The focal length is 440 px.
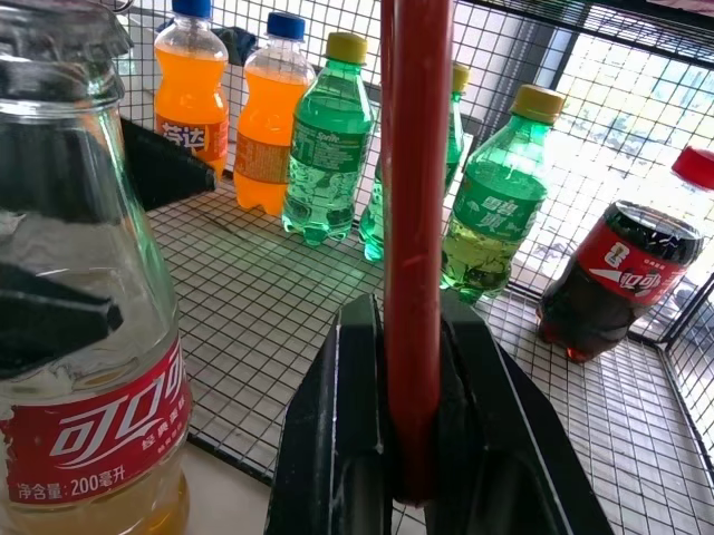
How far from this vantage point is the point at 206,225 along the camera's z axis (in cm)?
35.2

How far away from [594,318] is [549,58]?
418mm

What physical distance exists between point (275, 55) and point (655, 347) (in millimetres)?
385

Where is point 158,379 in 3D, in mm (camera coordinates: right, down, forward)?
(-50, 30, 115)

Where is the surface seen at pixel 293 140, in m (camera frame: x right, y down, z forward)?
(-0.042, -0.093, 0.323)

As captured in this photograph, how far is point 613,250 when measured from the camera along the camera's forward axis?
278 millimetres

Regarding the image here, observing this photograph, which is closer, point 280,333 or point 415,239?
point 415,239

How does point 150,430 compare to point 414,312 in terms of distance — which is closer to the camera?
point 414,312

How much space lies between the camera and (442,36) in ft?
0.18

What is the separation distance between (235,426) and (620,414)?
239 millimetres

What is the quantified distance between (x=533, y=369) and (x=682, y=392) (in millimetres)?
112

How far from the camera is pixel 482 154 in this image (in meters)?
0.31

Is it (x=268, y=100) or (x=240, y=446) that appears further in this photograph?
(x=268, y=100)

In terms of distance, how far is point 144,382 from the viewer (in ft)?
0.36

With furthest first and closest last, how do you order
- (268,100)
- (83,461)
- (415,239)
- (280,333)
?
(268,100)
(280,333)
(83,461)
(415,239)

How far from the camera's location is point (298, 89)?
34.1 cm

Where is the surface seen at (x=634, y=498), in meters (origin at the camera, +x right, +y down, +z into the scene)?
(0.148, 0.121, 0.227)

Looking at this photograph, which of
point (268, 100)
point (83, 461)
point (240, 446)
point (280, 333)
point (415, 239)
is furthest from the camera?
point (268, 100)

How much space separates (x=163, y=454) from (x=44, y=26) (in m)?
0.11

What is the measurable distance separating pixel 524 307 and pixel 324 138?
213 mm

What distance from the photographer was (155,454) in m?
0.12

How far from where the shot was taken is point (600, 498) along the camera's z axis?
0.732 feet

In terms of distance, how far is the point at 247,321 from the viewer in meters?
0.27
